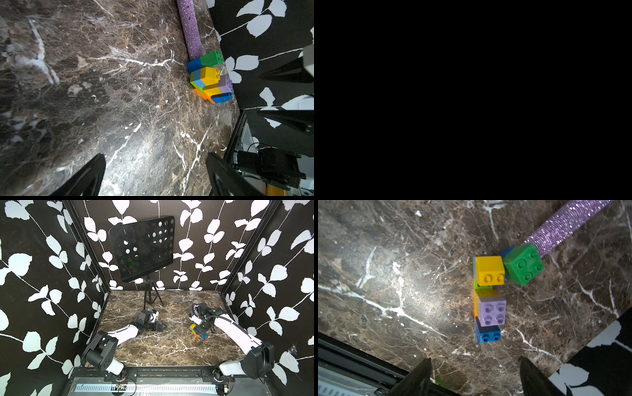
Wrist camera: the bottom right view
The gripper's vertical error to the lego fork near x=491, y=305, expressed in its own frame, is 2.3 cm up.
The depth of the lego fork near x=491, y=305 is 13.5 cm.
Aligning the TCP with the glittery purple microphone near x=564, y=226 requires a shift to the right.
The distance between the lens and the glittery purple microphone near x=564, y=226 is 15.5 cm.
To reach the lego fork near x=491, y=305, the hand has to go right.
